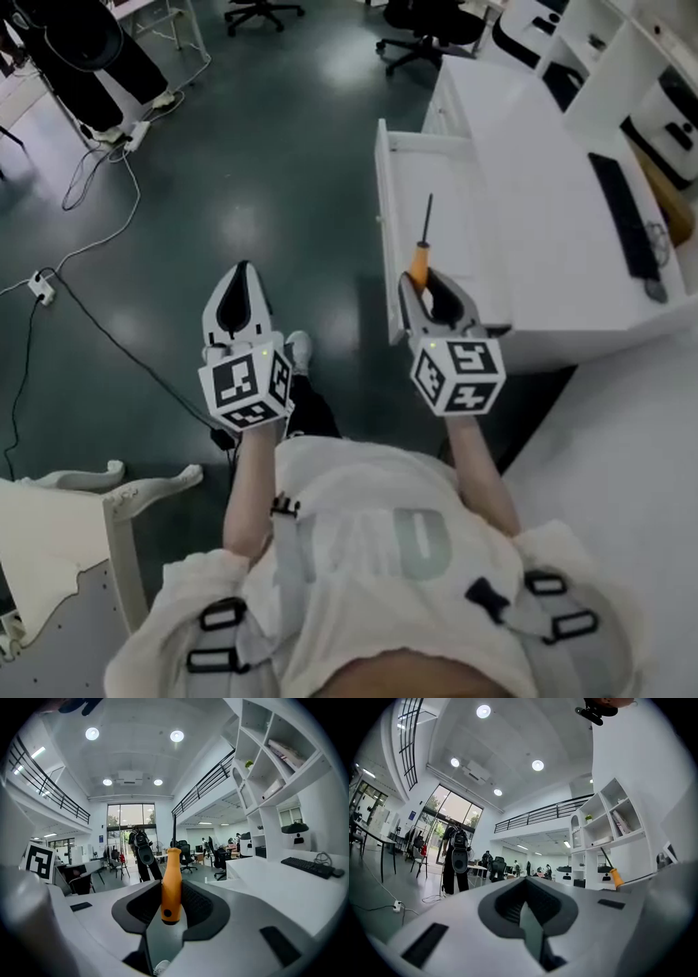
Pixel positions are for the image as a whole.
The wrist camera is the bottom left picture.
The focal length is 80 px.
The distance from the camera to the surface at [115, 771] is 2.90 m.
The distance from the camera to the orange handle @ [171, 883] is 0.09 m.
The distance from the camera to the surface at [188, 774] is 3.82 m.
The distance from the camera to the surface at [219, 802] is 2.78 m.
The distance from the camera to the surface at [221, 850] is 1.86 m.
